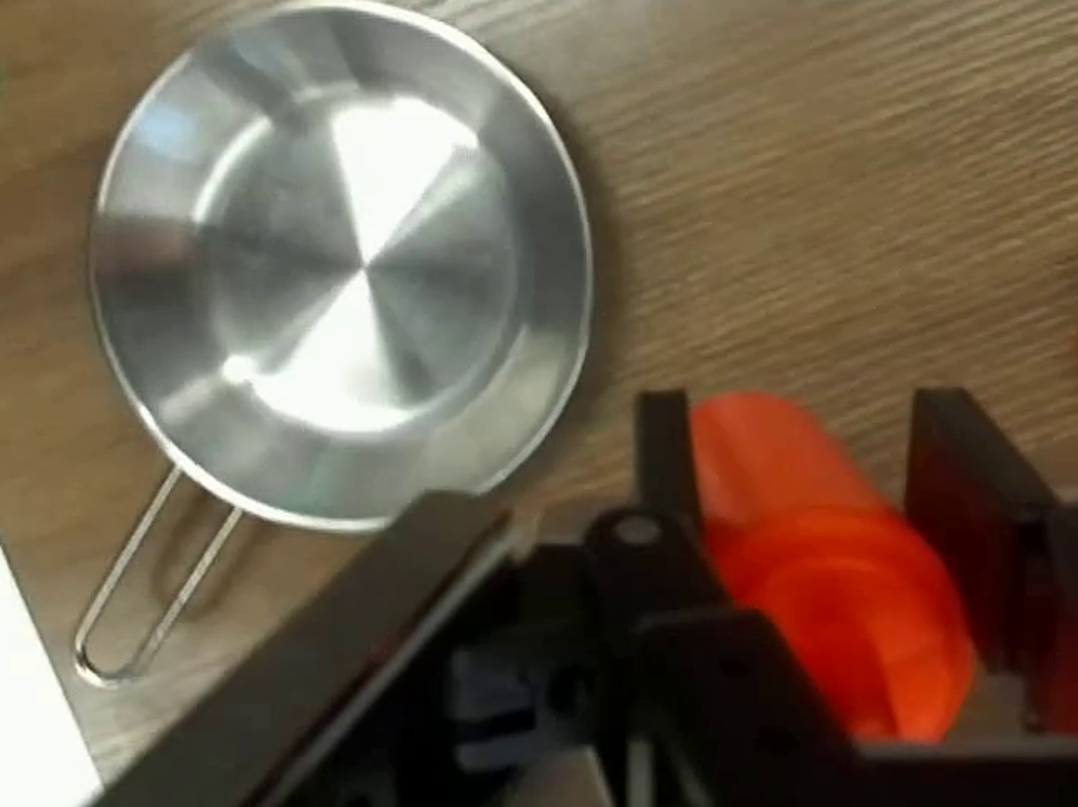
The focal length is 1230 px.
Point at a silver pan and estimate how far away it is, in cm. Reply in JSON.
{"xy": [348, 268], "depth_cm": 34.2}
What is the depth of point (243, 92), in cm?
33.1
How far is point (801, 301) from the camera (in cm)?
32.6
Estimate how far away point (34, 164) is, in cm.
35.5
